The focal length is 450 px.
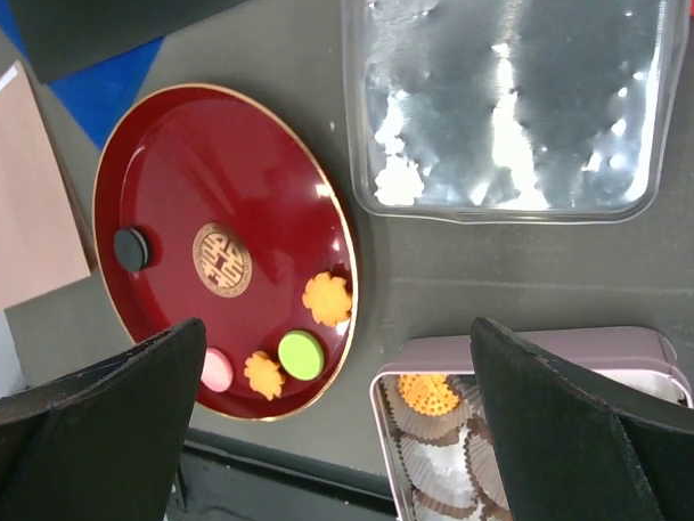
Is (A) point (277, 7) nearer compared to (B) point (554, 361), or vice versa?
(B) point (554, 361)

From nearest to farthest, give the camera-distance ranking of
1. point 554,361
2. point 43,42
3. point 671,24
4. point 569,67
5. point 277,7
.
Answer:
1. point 554,361
2. point 671,24
3. point 569,67
4. point 277,7
5. point 43,42

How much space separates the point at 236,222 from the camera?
39.5cm

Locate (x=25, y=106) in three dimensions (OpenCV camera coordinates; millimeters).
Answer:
(-353, -169, 488)

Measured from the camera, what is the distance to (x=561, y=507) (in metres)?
0.088

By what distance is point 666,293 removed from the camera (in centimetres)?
25.9

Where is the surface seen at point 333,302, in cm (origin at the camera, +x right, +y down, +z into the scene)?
(-1.1, 3.3, 34.9)

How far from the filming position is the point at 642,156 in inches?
9.61

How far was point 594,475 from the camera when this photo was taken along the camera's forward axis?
0.077m

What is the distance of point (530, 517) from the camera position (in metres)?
0.103

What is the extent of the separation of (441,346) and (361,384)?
0.313 ft

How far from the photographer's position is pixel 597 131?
25.1 cm

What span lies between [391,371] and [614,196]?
171mm

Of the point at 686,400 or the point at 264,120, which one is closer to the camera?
the point at 686,400

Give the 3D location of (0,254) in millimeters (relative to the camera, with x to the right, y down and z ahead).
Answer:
(-456, -7, 583)

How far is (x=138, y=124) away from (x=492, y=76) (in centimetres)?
30.9

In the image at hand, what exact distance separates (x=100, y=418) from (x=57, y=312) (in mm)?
600

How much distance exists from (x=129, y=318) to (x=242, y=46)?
30.2cm

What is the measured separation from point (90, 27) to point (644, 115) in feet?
1.498

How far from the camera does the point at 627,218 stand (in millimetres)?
258

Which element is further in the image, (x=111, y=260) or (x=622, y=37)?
(x=111, y=260)

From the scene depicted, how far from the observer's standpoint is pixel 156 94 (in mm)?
370

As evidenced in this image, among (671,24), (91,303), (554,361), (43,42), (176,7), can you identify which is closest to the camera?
(554,361)
